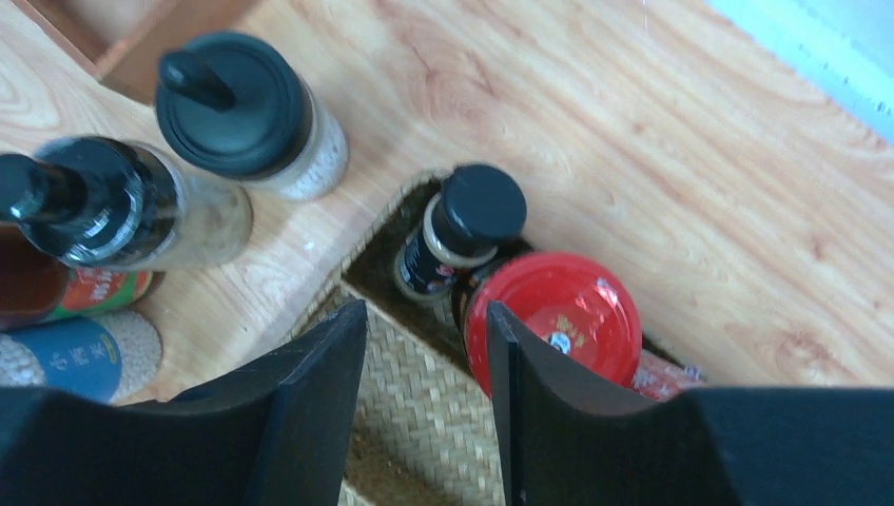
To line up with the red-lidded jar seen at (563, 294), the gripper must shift right.
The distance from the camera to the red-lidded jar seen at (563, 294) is 0.166 metres.
